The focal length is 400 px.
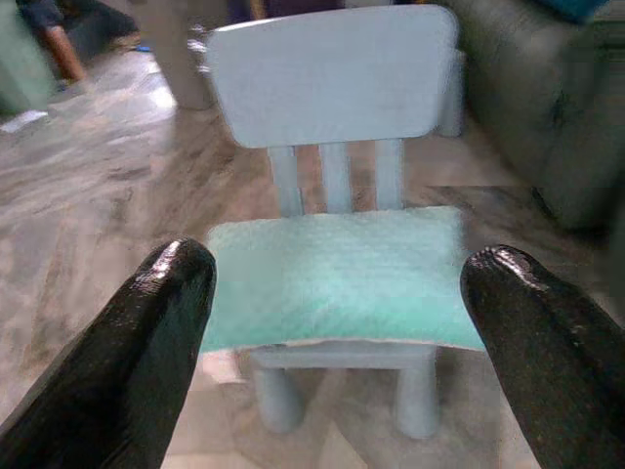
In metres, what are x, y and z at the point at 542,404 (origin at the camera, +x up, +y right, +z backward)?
(-0.031, 0.041, -0.072)

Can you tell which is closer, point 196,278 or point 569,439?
point 569,439

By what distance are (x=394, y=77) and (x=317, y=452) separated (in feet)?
2.287

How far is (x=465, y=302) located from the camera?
0.103 metres

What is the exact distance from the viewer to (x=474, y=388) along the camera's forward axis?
816 mm

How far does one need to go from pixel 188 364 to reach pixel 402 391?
0.681m

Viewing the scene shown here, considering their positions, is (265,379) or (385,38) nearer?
(385,38)

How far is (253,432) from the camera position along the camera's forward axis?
2.678 ft

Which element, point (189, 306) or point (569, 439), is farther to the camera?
point (189, 306)

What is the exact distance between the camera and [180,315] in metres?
0.080

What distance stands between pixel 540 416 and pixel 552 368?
1.1 centimetres

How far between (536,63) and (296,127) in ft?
2.064

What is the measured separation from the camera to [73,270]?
1.220 metres

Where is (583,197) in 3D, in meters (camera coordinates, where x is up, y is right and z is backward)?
(0.076, 0.592, -0.887)

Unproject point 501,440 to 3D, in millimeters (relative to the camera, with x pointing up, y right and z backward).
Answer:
(-391, 343, -742)

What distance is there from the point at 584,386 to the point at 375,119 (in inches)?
24.22

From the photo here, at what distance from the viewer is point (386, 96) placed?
61.9 centimetres

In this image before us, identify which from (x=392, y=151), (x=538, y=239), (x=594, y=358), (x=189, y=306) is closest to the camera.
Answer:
(x=594, y=358)

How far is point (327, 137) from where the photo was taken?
2.170 feet

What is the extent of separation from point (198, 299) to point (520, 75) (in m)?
1.096

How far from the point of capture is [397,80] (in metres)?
0.606

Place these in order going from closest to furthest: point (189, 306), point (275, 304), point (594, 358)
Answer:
point (594, 358), point (189, 306), point (275, 304)

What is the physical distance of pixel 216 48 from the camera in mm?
604
